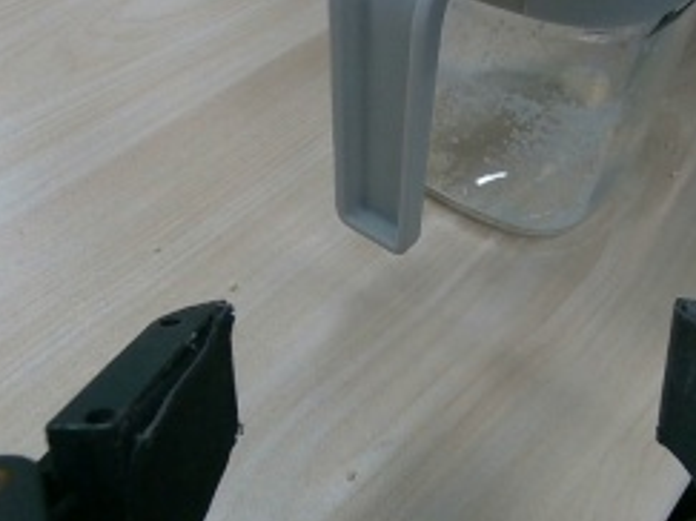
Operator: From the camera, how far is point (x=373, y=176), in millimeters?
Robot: Approximately 142 mm.
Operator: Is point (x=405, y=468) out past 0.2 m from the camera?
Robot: No.
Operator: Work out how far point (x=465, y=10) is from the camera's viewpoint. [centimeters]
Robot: Approximately 13.9 cm.
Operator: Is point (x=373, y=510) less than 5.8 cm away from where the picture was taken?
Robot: No.
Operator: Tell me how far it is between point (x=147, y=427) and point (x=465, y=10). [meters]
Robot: Approximately 0.113 m.
